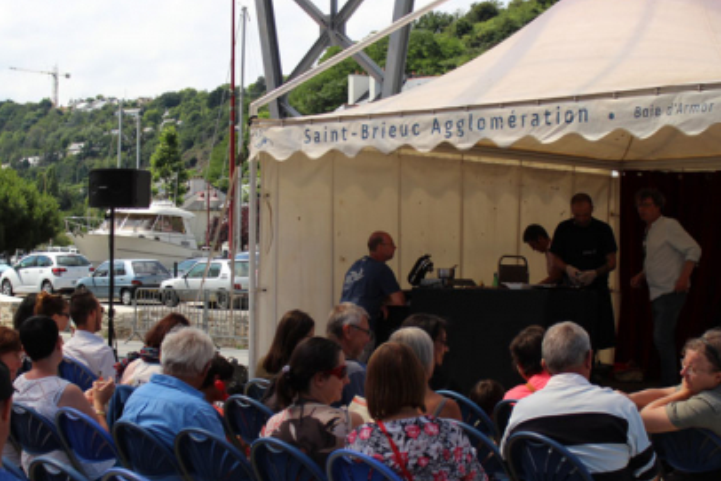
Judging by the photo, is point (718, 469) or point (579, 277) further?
point (579, 277)

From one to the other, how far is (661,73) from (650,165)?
4.44m

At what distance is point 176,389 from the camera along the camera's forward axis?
4.08 meters

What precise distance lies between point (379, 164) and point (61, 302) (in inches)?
165

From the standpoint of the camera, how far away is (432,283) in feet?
29.9

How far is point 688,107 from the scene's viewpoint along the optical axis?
20.5 feet

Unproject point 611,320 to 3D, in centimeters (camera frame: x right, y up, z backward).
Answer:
(227, -72, -926)

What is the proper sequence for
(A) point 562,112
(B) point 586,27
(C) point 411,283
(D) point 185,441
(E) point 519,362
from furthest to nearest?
(C) point 411,283
(B) point 586,27
(A) point 562,112
(E) point 519,362
(D) point 185,441

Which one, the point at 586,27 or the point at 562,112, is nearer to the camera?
the point at 562,112

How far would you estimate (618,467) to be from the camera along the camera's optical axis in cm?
366

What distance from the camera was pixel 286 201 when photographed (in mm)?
9436

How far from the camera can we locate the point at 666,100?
637 cm

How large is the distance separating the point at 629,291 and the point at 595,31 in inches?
164

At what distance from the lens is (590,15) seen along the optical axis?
8432mm

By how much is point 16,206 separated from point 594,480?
4917 centimetres

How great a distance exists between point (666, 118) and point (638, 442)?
3.16m

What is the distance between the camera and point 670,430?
13.4 feet

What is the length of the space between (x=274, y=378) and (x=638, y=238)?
307 inches

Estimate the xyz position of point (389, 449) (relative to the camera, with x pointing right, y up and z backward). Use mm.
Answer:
(94, -673, -3288)

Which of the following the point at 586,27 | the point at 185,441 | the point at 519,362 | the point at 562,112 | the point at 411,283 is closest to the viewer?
the point at 185,441

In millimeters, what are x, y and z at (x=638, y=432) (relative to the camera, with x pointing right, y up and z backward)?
(1012, -698, -3714)

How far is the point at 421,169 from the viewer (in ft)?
33.4

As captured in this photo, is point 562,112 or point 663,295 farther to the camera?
point 663,295
